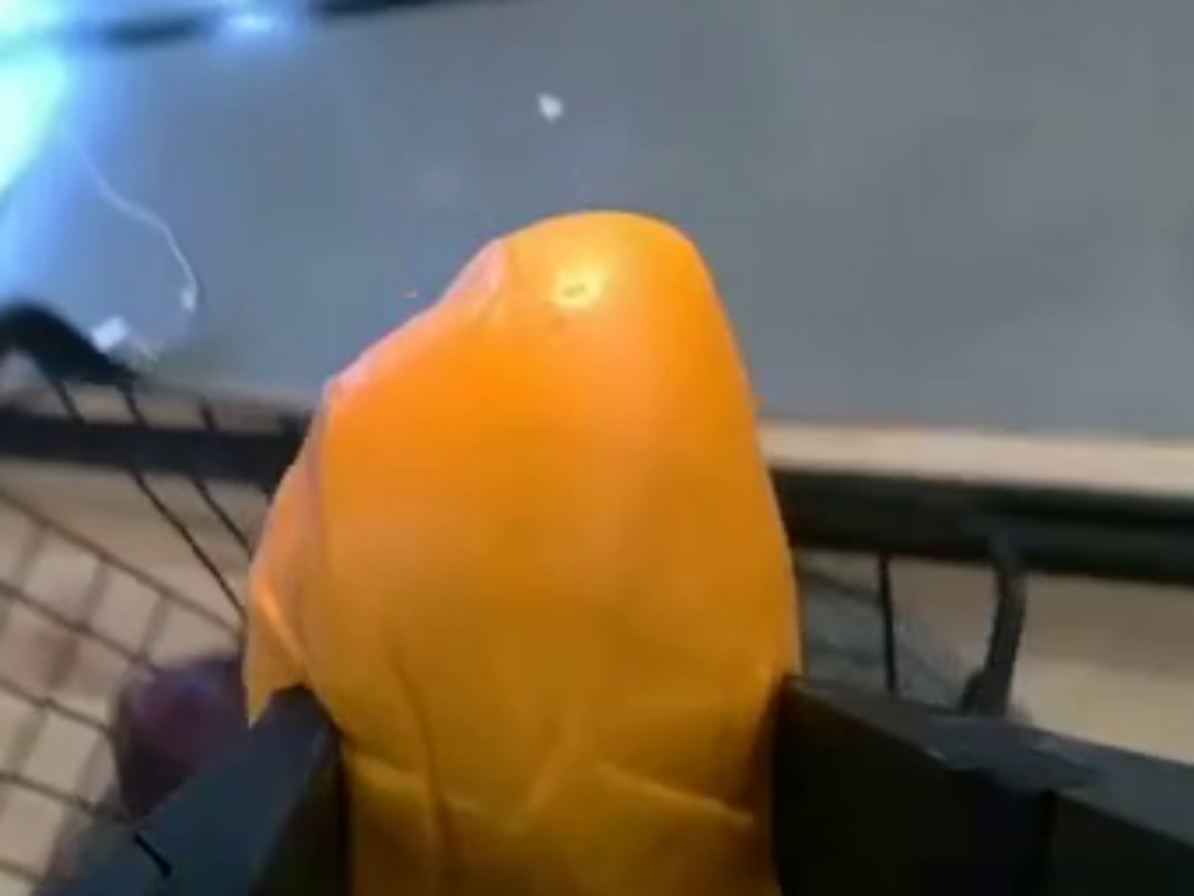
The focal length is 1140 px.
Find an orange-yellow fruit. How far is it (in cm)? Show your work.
Location: (540, 572)
Opposite edges: (326, 713), (787, 681)
Span in pixels = sqrt((787 - 326)^2 + (713 - 681)^2) = 462 px
True span: about 3.9 cm
Distance = focal length * true span / span in pixels = 1140 * 3.9 / 462 = 9.6 cm
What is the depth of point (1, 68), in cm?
250.5
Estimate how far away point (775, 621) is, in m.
0.099
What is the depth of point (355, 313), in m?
1.740
